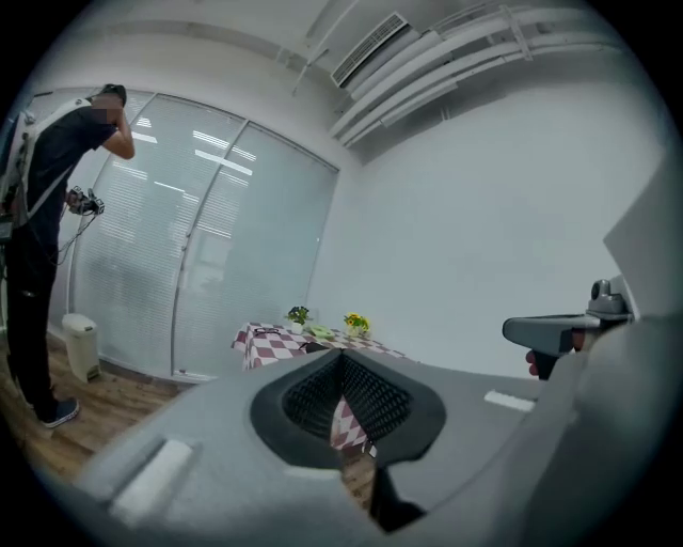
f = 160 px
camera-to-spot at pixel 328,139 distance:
148 centimeters
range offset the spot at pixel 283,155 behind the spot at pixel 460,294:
54 centimeters
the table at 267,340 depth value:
65 centimeters
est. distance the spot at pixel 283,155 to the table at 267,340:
152 centimeters
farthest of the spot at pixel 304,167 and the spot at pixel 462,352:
The spot at pixel 304,167
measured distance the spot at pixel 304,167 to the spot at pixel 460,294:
163 centimeters
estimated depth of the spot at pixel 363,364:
8 centimeters
